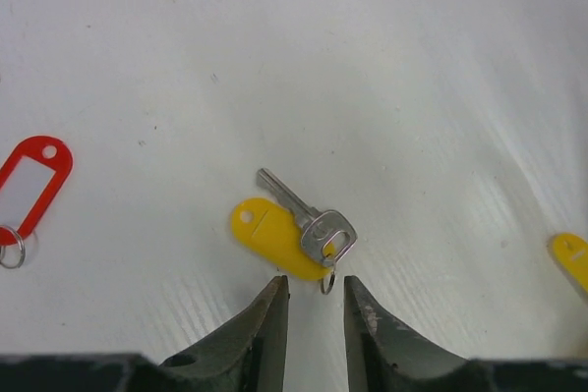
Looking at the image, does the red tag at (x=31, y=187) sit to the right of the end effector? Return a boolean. false
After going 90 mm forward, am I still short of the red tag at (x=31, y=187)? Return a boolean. false
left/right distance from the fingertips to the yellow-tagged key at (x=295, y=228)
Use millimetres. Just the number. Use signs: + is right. -8
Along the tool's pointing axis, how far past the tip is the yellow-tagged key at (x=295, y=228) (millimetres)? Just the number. 28
